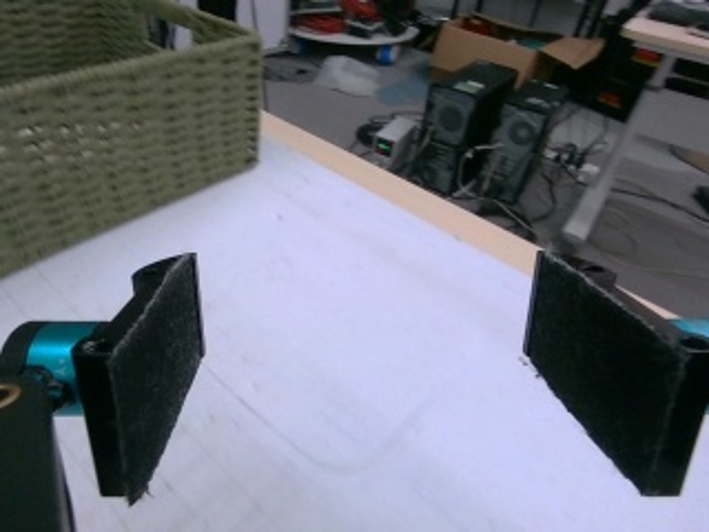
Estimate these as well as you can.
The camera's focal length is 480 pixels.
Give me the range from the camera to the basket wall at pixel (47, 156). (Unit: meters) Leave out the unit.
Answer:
0.29
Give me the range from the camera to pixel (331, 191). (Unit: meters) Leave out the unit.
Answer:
0.44
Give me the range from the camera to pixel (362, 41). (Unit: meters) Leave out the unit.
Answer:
2.65
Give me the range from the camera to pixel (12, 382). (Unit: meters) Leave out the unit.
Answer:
0.06
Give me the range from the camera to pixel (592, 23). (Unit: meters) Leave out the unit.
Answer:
2.55
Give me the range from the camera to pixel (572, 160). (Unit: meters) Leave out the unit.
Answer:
2.00
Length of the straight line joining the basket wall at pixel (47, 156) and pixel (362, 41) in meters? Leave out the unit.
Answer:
2.65
